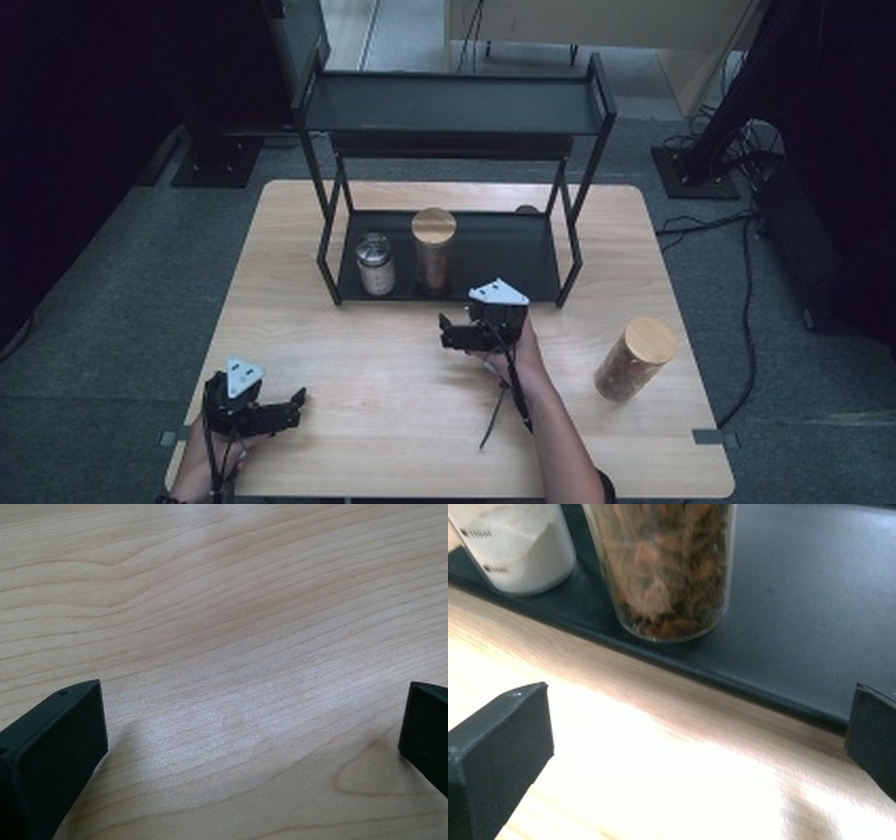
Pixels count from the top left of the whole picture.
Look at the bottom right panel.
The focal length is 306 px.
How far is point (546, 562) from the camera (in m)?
0.177
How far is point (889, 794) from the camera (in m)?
0.077
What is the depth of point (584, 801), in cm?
12.3
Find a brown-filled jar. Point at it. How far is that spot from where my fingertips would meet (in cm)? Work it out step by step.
Where the fingertips would meet: at (697, 689), depth ≈ 11.2 cm
Brown-filled jar: at (664, 567), depth ≈ 12.7 cm
Ahead = object depth - fingertip depth = 12.7 - 11.2 = 1.5 cm
Right of the fingertips ≈ -1.2 cm
Down from the fingertips ≈ -5.0 cm
Total distance = √(ahead² + right² + down²) = √(1.5² + (-1.2)² + (-5.0)²) = 5.4 cm
